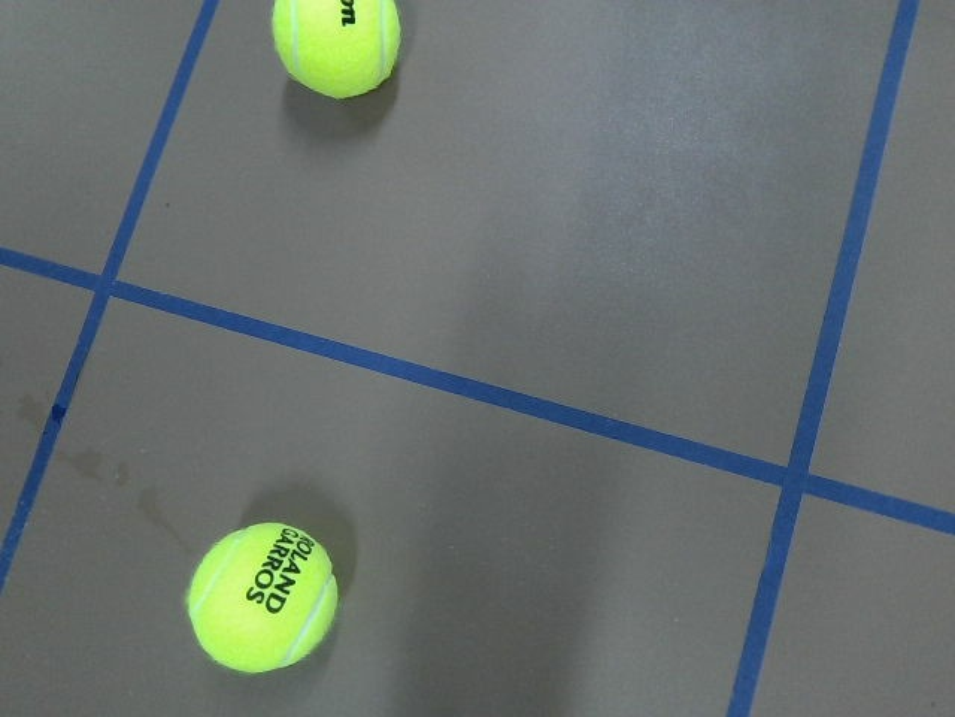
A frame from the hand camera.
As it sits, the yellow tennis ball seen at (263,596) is 6.7cm tall.
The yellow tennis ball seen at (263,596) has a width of 6.6cm.
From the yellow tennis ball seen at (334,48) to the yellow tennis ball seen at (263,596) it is 27.3cm.
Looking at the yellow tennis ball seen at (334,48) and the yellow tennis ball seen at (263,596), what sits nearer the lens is the yellow tennis ball seen at (263,596).
